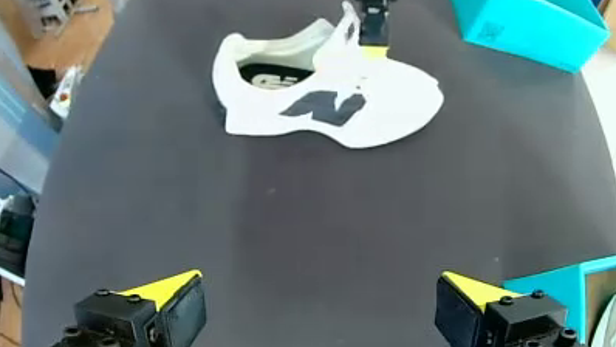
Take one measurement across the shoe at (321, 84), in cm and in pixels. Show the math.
Physical span: about 22.2 cm
Opposite edges: (226, 112), (401, 62)
Apparent span = sqrt((401 - 226)^2 + (112 - 62)^2) = 182 px
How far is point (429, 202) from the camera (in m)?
0.39
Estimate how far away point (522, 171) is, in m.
0.42
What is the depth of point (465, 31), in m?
0.52
